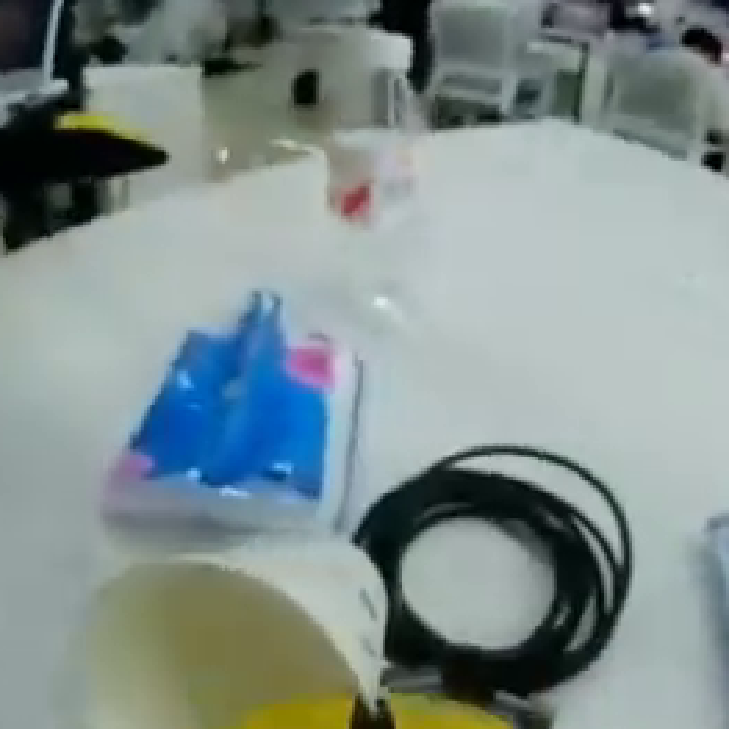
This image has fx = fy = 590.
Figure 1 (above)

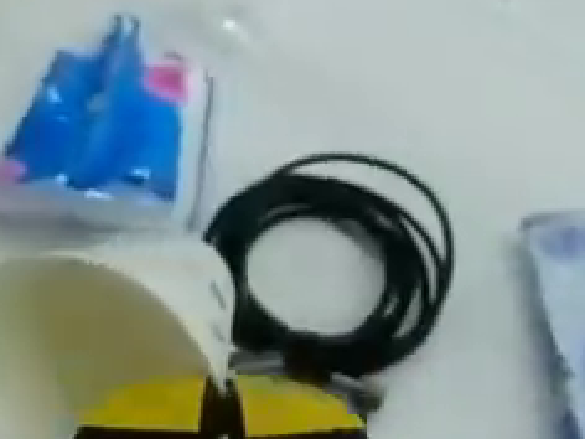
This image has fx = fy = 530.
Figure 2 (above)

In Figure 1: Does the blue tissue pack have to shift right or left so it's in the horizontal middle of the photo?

right

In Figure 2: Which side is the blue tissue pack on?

left

